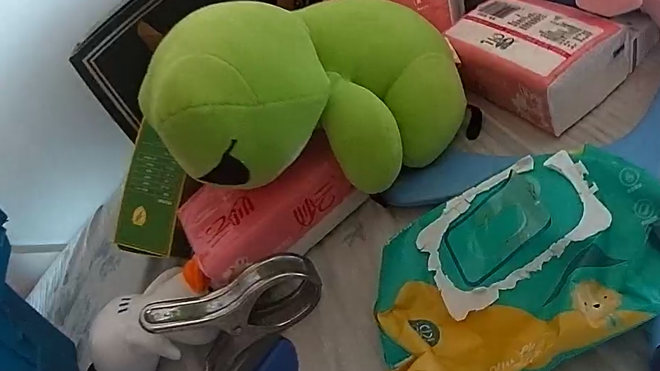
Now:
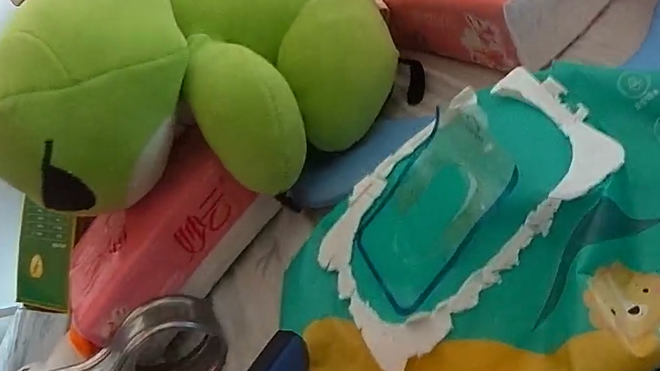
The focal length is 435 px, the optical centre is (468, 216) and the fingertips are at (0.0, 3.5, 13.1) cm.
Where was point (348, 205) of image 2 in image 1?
[441, 214]
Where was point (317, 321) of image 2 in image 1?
[410, 282]
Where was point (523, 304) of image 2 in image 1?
[539, 292]
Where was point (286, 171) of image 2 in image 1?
[386, 180]
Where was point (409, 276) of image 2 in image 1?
[477, 265]
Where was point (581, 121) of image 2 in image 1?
[592, 194]
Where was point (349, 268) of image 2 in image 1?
[437, 252]
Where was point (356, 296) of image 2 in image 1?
[439, 270]
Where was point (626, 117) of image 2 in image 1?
[619, 196]
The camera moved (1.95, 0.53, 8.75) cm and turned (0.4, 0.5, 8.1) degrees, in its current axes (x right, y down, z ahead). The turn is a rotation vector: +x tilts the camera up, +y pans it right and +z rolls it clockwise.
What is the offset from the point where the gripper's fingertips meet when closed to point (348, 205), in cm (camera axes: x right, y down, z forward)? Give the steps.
Same point in image 1: (441, 214)
Lens distortion: small
Corrected for the turn = (441, 214) rotated by (-0.4, -0.5, -8.1) degrees = (437, 221)
Shift in x = 437 - 348 = 89 px
Pixels from centre = 437 - 468 = -31 px
Depth = (focal length × move right - pixels from centre × move ahead) / shift = (435 × 1.95 - (-31) × 8.75) / 89 = (848.25 - (-271.25)) / 89 = 1119.5 / 89 = 12.6 cm
Right of the camera = (x - centre x) × depth / focal length = (348 - 468) × 12.6 / 435 = -3.5 cm
Down from the camera = (y - centre y) × depth / focal length = (205 - 216) × 12.6 / 435 = -0.3 cm
Offset = (right, down, depth) - fingertips = (-3.5, -0.3, 12.6) - (0.0, 3.5, 13.1) = (-3.5, -3.8, -0.5) cm
Is that point where the fingertips would close? no
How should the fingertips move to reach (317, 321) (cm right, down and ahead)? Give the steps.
Same point in image 1: (410, 282)
Lens distortion: too large to triangulate
Depth by eye ≈ 12.2 cm
Right of the camera ≈ -4.5 cm
Down from the camera ≈ 3.2 cm
Offset = (right, down, depth) - fingertips = (-4.5, 3.2, 12.2) - (0.0, 3.5, 13.1) = (-4.5, -0.3, -0.9) cm
Is that point where the fingertips would close? maybe
